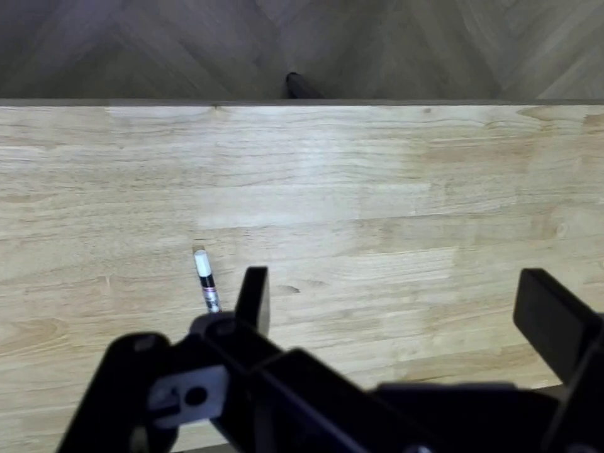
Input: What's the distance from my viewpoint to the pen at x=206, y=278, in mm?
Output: 534mm
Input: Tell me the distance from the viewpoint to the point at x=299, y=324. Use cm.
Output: 62.3cm
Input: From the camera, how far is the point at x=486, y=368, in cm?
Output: 75.7cm
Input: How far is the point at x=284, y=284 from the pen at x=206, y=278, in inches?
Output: 4.0in
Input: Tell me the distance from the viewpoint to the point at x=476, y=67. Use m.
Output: 1.207m
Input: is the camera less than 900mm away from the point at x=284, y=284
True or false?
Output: true
